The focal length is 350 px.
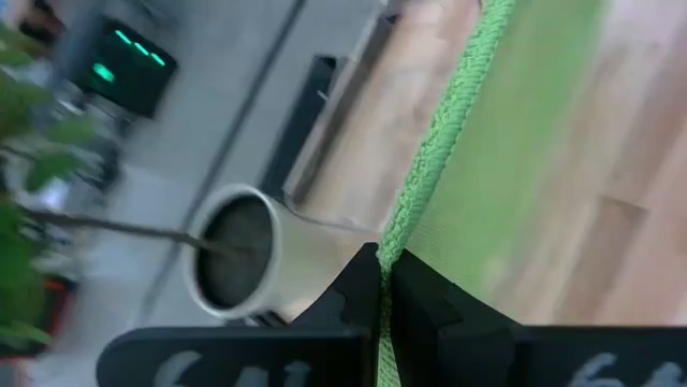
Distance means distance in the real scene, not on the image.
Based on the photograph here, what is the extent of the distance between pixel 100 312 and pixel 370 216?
278.6 cm

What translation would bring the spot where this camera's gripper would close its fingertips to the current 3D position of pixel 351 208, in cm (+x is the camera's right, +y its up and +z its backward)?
(-0.4, 0.5, -35.1)

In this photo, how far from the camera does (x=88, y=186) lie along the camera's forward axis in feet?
8.983

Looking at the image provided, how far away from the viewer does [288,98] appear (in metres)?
1.983

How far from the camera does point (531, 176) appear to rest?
361mm

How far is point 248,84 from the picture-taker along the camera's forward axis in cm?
219.8

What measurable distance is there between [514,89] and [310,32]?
187.8 cm

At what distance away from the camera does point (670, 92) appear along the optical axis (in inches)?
12.58

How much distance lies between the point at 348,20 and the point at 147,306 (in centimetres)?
211.8

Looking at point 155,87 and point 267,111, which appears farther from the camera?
point 155,87

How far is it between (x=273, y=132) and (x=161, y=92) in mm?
1284

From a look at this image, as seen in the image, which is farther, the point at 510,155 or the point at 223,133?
the point at 223,133

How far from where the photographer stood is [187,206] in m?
2.209

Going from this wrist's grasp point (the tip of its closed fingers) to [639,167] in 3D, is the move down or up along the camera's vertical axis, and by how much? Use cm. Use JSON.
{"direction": "up", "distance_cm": 4.7}

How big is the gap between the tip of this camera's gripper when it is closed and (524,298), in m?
0.289

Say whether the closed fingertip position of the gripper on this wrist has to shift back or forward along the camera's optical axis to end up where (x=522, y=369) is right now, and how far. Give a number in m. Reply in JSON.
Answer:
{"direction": "back", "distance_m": 0.074}

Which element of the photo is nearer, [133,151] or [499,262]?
[499,262]

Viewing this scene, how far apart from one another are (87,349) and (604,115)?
3.136 meters

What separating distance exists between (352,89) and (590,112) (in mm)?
292

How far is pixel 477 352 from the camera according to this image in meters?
0.044

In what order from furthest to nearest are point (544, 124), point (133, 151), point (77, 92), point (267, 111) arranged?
point (133, 151) > point (77, 92) > point (267, 111) > point (544, 124)

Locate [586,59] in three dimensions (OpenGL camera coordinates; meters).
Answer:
(0.254, 0.145, -0.363)

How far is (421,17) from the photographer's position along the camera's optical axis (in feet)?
1.588

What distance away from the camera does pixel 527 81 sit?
1.274ft

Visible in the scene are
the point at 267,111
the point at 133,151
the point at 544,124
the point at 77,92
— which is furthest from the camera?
the point at 133,151

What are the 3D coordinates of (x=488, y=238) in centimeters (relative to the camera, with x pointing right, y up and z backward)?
(15.0, -4.3, -36.6)

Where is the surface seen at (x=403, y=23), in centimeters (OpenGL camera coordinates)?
(8.1, 25.1, -49.8)
